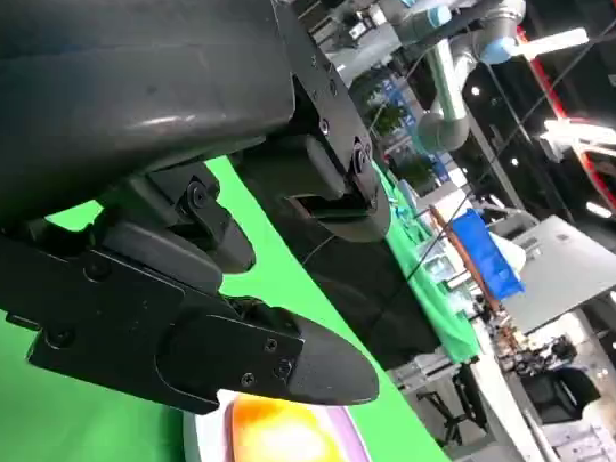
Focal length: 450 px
- the spot at pixel x=453, y=91 depth value: 156 cm
- more distant: the spot at pixel x=480, y=19 or the spot at pixel x=536, y=139: the spot at pixel x=536, y=139
- the spot at pixel x=413, y=97 camera distance: 494 cm
